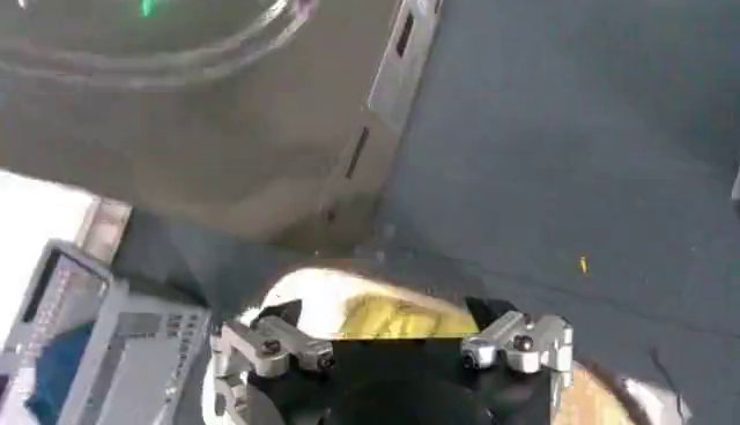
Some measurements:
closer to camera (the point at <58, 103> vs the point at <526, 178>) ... point at <58, 103>
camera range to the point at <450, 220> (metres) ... 0.566
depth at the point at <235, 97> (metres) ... 0.376
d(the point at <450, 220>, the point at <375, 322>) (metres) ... 0.197
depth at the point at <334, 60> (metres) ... 0.472
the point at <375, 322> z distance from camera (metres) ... 0.461
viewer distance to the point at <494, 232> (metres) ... 0.528
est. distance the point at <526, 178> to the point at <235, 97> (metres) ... 0.384
